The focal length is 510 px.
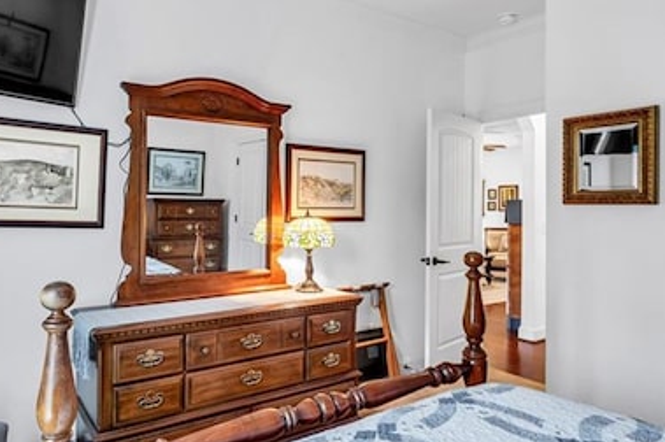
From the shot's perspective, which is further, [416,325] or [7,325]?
[416,325]

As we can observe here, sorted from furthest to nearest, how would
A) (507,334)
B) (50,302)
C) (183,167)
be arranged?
(507,334) → (183,167) → (50,302)

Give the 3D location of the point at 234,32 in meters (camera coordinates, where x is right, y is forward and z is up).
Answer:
(-0.60, 3.02, 1.14)

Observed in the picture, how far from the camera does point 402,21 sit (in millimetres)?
3959

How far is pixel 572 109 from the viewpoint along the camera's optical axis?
321 centimetres

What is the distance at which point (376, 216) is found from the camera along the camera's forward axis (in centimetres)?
379

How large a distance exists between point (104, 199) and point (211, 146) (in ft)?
2.24

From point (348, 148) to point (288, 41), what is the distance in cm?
82

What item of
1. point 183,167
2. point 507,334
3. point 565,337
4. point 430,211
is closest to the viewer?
point 183,167

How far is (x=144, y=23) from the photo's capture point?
2.65 meters

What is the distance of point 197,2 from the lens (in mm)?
2862

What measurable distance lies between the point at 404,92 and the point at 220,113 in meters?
1.66

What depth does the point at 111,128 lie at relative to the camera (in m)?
2.50

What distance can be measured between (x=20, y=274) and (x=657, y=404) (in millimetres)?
3262

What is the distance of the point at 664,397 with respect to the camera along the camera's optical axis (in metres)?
2.84

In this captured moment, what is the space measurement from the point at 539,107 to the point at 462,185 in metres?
0.75

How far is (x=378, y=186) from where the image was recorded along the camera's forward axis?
3.81 m

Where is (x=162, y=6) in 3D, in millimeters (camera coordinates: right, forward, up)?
(-950, 2717, 1194)

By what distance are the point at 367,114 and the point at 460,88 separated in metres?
1.11

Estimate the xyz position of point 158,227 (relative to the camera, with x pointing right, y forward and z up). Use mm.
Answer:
(-944, 2626, -32)

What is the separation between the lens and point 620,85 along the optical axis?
3.03m

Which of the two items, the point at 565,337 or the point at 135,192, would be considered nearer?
the point at 135,192

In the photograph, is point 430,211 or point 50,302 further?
point 430,211
